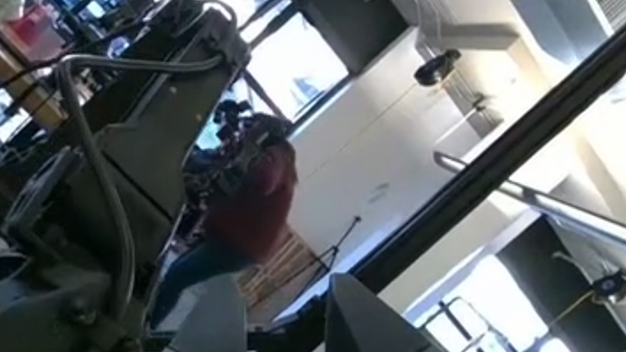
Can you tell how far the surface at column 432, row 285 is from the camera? about 476 cm
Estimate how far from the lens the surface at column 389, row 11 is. about 473 cm
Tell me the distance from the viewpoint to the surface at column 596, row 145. about 367 cm
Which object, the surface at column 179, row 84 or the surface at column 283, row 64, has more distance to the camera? the surface at column 283, row 64
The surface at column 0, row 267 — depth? about 26 cm
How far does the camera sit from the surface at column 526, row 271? about 496 cm
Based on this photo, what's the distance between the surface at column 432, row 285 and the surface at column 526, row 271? about 81 cm
